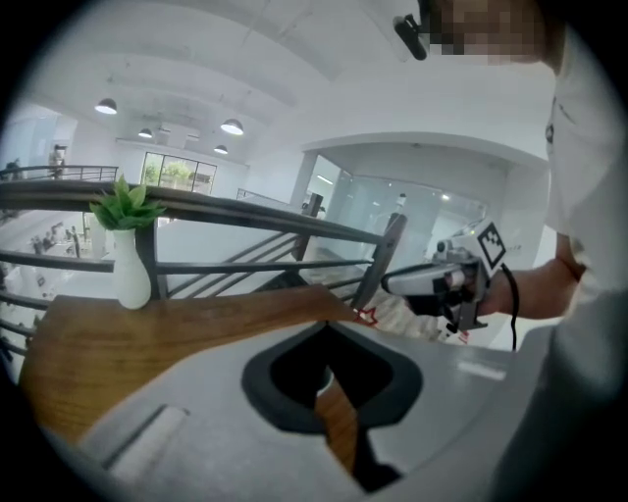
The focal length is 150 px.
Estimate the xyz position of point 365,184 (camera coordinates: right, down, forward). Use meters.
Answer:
(1.329, -1.886, 4.100)

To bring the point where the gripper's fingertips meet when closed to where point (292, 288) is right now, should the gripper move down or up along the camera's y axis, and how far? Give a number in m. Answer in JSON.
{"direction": "down", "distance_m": 0.130}

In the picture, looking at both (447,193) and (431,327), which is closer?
(431,327)

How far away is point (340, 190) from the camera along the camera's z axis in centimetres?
438.9

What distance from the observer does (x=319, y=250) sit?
14.771ft

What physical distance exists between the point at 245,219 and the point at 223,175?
723.4cm

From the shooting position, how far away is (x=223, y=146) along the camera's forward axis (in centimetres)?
443.2

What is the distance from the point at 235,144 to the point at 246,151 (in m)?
0.600

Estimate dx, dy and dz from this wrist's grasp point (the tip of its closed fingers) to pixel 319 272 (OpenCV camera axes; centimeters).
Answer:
(-3.5, 45.3, 298.0)

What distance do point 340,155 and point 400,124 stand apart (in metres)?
2.574

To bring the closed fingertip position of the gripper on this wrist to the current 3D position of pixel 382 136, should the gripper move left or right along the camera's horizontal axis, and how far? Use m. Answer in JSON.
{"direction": "right", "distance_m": 0.818}

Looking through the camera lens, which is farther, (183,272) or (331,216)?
(331,216)

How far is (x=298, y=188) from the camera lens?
11.398ft

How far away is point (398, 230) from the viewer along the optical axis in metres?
1.532

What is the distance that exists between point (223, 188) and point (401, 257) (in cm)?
744.5

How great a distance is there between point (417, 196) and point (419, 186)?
0.834 ft

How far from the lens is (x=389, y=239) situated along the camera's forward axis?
4.963 ft

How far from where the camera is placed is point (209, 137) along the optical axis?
4142 mm

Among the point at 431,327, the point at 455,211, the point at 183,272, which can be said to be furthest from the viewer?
the point at 455,211

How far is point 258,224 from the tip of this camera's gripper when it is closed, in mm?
489

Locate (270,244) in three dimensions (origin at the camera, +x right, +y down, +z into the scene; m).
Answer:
(-0.835, -0.059, 2.380)

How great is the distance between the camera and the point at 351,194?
442.1 centimetres

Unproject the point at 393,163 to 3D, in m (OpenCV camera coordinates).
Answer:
(1.881, -2.190, 3.275)

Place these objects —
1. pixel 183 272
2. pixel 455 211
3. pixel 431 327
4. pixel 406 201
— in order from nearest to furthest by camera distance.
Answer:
pixel 183 272 → pixel 431 327 → pixel 455 211 → pixel 406 201

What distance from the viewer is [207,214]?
0.386 metres

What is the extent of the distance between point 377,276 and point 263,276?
176.2 cm

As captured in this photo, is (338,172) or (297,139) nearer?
(297,139)
